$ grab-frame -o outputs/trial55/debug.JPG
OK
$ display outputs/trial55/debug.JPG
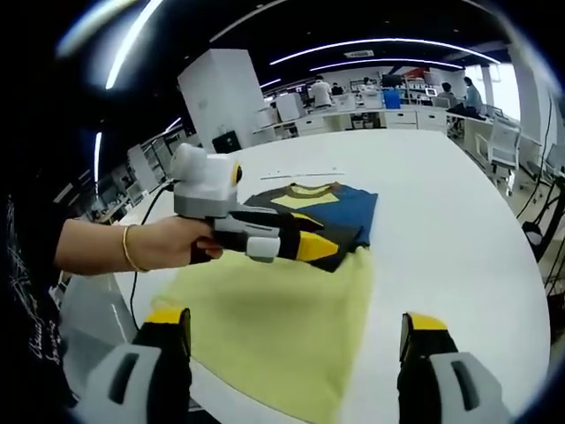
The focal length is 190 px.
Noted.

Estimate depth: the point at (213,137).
around 2.747 m
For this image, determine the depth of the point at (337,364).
around 0.147 m
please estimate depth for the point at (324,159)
around 0.615 m
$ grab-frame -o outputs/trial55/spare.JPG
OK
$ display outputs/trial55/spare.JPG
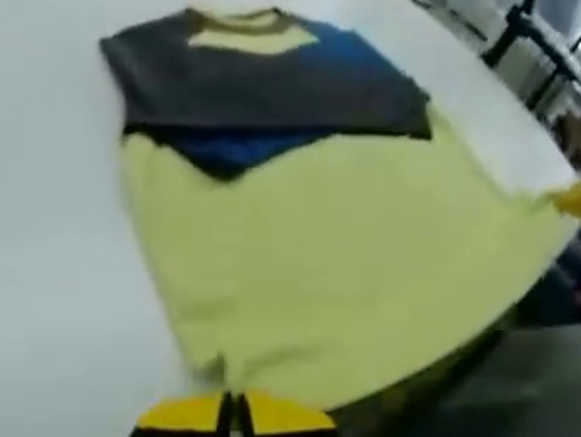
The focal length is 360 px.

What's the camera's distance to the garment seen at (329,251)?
around 0.232 m
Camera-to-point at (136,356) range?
around 0.158 m
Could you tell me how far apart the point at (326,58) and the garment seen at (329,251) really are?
around 0.242 m
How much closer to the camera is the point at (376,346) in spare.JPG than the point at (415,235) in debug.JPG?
0.051 m
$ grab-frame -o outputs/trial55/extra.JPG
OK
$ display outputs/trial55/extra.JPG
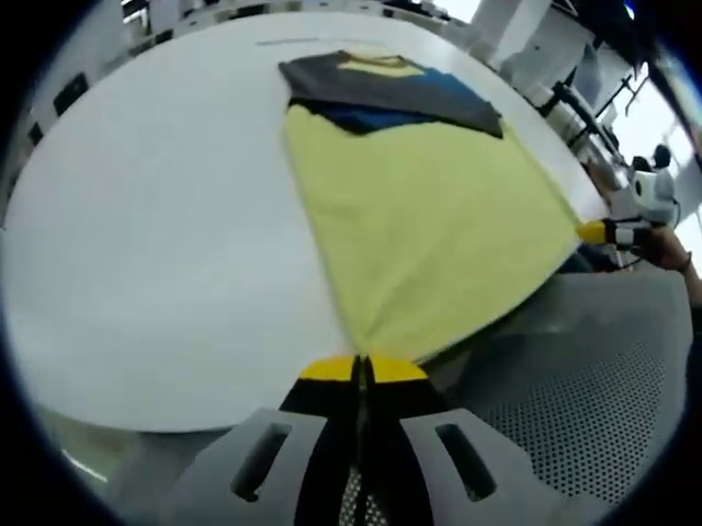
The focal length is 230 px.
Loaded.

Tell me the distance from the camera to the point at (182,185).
around 0.141 m
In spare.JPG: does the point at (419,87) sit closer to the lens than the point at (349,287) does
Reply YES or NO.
NO
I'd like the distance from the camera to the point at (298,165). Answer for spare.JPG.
around 0.267 m
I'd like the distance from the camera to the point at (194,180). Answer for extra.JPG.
around 0.145 m
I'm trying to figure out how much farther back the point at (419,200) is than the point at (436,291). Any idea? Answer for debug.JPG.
around 0.142 m
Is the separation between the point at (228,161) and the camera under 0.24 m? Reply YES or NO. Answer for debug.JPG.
YES
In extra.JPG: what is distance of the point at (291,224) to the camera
around 0.147 m
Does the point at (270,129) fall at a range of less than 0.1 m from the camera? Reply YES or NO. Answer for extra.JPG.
NO
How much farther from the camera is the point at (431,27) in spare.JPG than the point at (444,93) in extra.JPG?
0.364 m
